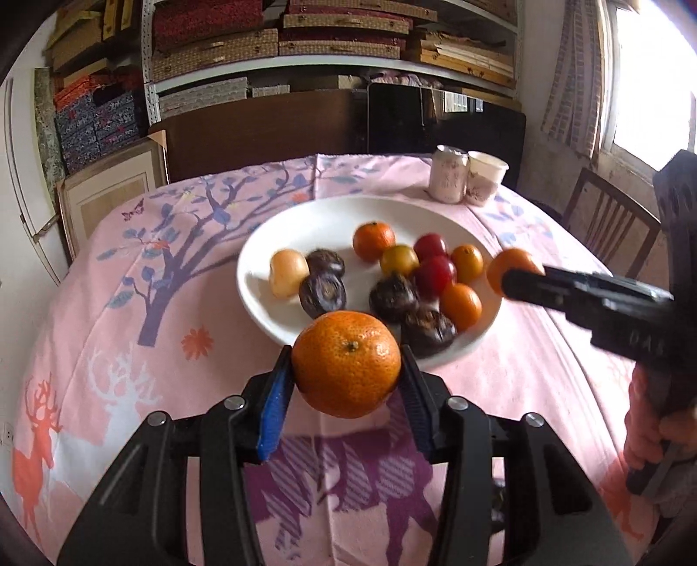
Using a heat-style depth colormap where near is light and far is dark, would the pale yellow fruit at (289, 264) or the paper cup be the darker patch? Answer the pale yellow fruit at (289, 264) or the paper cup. the paper cup
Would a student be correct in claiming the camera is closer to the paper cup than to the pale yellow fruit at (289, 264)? no
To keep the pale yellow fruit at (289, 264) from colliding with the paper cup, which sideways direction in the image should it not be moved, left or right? right
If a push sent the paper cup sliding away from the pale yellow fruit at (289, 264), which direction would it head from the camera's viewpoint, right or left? right
